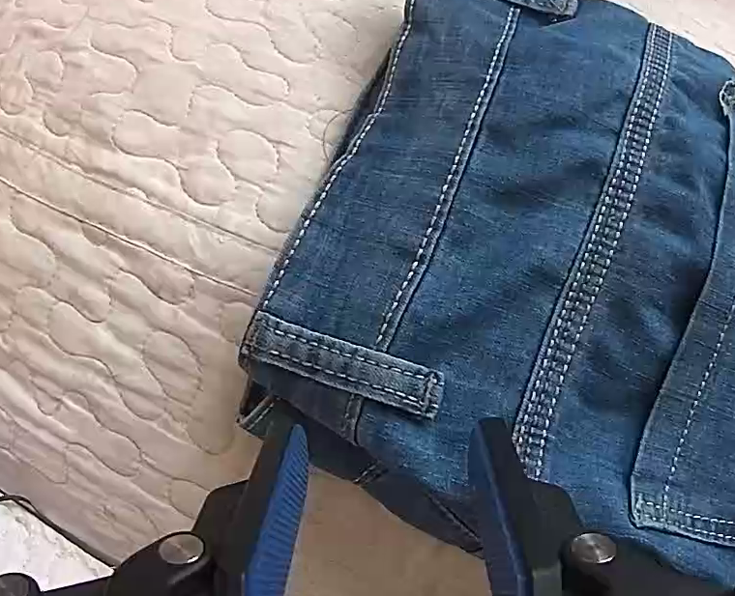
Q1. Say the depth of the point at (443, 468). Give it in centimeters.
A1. 14.5 cm

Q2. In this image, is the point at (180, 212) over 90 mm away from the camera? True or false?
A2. true

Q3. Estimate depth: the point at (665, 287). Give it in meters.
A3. 0.150 m

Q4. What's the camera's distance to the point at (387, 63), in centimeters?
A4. 19.7 cm

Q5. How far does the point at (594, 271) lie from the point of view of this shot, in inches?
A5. 6.0 in

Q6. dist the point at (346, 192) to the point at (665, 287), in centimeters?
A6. 9.3 cm

